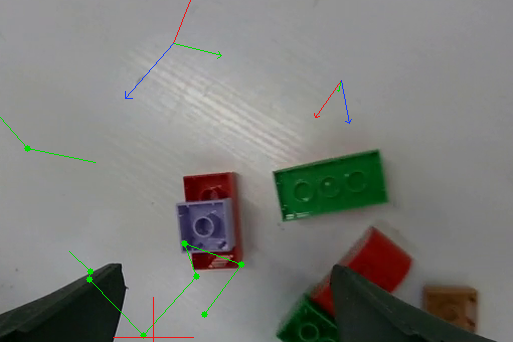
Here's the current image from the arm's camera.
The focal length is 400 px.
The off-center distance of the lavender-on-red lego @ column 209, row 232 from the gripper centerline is 0.6 in left.
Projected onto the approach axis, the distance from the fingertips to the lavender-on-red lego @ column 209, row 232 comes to 2.9 in.
